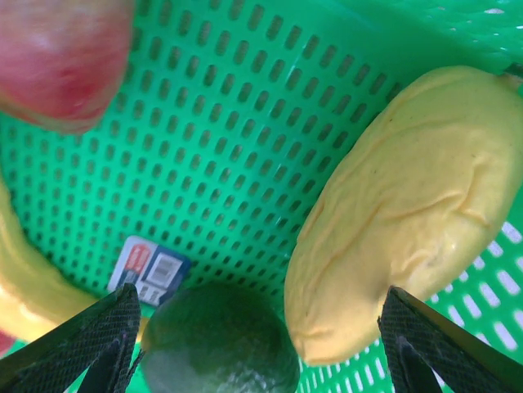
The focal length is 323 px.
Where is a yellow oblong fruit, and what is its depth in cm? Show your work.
Pixel: (392, 213)
Opposite edges: (344, 158), (463, 270)
Span in pixels = sqrt((463 - 344)**2 + (270 - 158)**2) = 163 px
Real span ~ 5.0 cm
Distance from the camera = focal length * real span / span in pixels = 323 * 5.0 / 163 = 9.9 cm
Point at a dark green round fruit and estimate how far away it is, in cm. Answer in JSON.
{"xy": [216, 340], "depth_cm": 13.5}
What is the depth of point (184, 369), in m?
0.13
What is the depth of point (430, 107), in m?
0.09
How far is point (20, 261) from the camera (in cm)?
14.8
